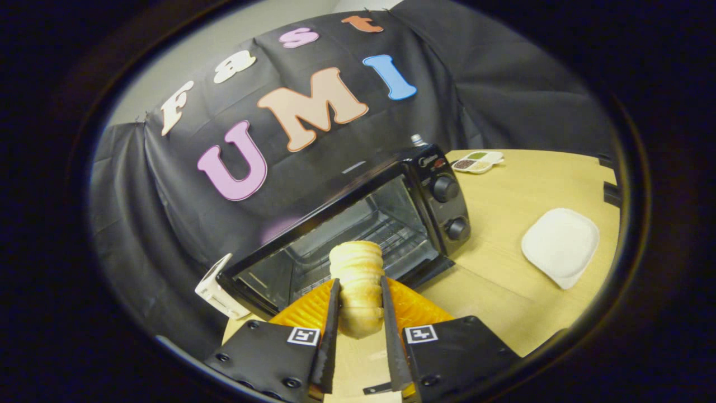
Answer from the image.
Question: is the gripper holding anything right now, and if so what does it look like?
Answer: it's holding a pale golden, ridged piece of food that looks like bread or a pastry.

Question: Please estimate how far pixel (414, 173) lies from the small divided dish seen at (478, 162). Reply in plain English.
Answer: The distance from pixel (414, 173) to the small divided dish seen at (478, 162) is 47.5 cm.

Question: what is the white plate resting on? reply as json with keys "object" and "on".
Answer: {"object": "white plate", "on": "wooden table"}

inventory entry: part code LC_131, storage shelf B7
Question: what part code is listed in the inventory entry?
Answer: LC_131

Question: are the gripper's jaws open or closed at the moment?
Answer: partly open, closed around an item

